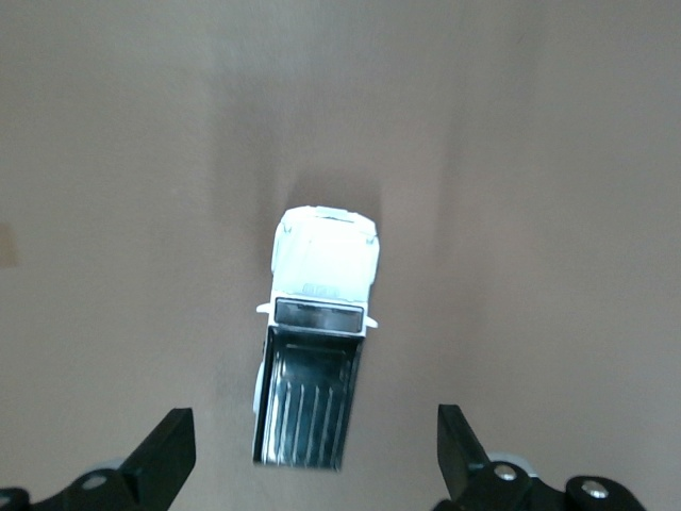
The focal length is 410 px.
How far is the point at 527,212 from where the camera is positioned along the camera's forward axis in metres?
0.22

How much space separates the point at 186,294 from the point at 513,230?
0.582 ft

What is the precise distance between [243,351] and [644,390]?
24.0cm

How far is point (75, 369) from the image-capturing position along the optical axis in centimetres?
22.2

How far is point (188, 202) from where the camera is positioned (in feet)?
0.68

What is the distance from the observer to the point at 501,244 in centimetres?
22.3

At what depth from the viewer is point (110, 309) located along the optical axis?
216 mm

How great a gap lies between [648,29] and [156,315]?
290mm

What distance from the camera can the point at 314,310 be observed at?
177 mm

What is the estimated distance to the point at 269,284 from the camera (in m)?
0.22

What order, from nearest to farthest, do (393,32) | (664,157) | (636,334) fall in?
(393,32), (664,157), (636,334)

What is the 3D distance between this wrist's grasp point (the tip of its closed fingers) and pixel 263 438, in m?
0.04

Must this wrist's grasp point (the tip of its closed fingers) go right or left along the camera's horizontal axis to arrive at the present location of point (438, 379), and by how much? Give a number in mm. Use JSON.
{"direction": "right", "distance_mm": 65}

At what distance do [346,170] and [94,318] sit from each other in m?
0.15

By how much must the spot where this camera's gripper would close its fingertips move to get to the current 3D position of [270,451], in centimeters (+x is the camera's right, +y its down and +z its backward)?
(-2.3, 2.5, -2.2)

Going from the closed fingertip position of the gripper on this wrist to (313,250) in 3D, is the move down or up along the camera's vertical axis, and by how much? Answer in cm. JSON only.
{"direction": "up", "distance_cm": 6.6}

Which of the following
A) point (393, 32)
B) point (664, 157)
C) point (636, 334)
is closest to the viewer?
point (393, 32)

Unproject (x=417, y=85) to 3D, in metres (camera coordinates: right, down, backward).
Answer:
(0.036, -0.086, -0.202)

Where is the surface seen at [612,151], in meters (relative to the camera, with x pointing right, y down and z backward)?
(0.142, -0.057, -0.216)

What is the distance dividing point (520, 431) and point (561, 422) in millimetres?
26

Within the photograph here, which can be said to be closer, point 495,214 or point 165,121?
point 165,121

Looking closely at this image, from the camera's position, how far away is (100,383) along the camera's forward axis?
0.22 m

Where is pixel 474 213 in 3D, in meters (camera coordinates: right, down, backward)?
(0.069, -0.025, -0.218)

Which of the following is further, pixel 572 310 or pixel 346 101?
pixel 572 310

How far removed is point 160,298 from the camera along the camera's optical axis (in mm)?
217

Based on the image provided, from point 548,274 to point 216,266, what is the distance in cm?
18.1

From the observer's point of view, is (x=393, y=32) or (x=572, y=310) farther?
(x=572, y=310)
